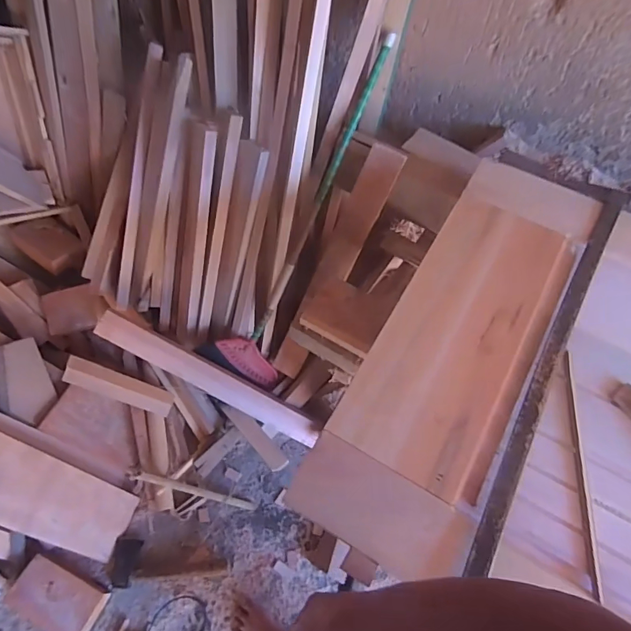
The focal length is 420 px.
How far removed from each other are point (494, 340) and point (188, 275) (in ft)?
2.597

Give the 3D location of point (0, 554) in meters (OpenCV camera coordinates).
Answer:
(-0.815, 0.618, 0.975)

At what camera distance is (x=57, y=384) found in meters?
1.114

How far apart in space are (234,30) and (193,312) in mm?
682

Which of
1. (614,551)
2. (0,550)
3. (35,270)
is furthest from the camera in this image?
(35,270)

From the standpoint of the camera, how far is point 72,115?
1167 millimetres

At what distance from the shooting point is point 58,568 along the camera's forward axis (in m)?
0.990

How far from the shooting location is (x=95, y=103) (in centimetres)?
115.2

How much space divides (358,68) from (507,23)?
302 mm

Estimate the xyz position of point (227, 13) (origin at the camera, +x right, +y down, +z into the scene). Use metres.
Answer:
(-0.197, -0.643, 0.951)

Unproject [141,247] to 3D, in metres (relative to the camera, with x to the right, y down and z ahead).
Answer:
(-0.487, -0.182, 1.151)

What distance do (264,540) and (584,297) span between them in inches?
38.54

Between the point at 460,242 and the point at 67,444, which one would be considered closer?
the point at 460,242

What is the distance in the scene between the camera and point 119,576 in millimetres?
998

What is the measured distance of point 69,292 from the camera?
3.898 feet

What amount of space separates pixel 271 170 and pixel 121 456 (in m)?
0.886

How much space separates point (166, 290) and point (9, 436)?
55.6cm

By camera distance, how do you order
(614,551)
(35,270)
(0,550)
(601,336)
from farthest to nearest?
(35,270)
(0,550)
(601,336)
(614,551)

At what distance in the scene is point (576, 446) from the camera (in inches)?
24.65

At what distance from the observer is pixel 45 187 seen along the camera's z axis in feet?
4.059

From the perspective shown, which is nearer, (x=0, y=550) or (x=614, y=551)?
(x=614, y=551)

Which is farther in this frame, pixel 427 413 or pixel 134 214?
pixel 134 214

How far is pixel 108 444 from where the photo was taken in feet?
3.739
